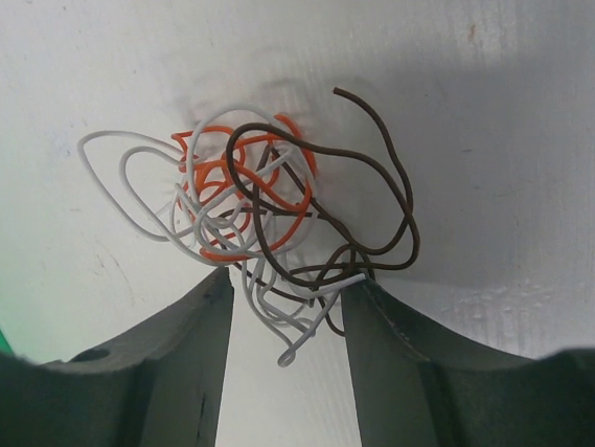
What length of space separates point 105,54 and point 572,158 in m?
0.175

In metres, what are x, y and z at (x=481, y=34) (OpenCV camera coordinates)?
(0.045, -0.046, 0.099)

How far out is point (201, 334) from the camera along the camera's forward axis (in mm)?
96

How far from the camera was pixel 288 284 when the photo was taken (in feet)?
0.548

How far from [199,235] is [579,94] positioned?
0.405 feet

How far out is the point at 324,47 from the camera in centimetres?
12.1

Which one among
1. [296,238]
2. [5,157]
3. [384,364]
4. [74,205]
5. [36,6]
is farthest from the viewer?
[5,157]

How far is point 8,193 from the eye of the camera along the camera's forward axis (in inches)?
11.19

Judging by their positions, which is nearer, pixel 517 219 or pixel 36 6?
pixel 517 219

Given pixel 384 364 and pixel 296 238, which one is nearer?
pixel 384 364

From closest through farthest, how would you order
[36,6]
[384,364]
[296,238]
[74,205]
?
[384,364] → [296,238] → [36,6] → [74,205]

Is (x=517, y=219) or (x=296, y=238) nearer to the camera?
(x=517, y=219)

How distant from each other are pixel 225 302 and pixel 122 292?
15.2 cm

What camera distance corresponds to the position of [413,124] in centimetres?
11.7

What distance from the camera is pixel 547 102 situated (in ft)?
0.321

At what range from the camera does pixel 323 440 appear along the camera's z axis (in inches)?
8.06

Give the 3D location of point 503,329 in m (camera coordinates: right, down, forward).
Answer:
(0.065, 0.033, 0.128)

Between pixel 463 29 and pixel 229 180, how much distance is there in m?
0.089

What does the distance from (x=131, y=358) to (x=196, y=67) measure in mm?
113

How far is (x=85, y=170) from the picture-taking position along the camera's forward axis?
0.713ft

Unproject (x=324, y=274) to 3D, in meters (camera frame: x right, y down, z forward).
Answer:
(0.010, 0.019, 0.150)

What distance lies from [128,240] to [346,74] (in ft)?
0.523

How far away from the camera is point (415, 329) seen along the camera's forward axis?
0.288ft
